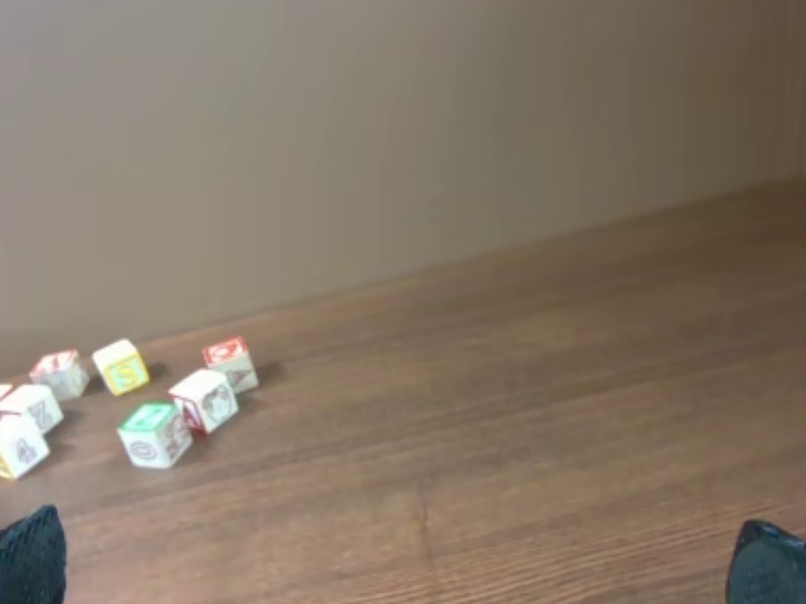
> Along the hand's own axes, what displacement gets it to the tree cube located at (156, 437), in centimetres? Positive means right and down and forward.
[-15.2, 18.5, 28.2]
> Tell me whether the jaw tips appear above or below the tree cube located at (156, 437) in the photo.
below
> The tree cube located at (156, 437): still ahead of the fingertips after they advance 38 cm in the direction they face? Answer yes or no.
no
